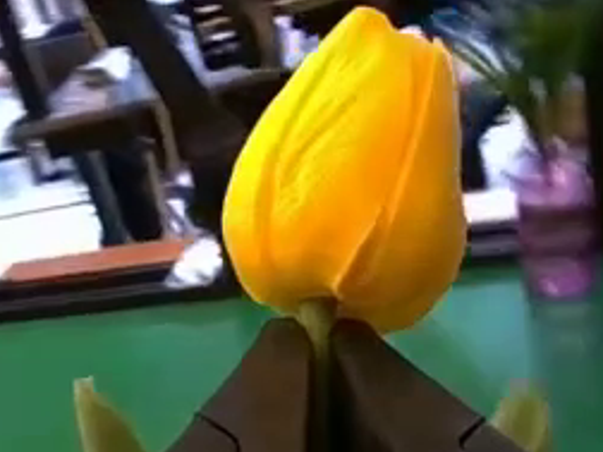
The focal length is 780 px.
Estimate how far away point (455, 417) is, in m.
0.074
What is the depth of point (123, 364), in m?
0.755
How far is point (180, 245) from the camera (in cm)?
96.4
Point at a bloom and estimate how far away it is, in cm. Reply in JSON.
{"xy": [345, 211], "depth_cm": 10.4}
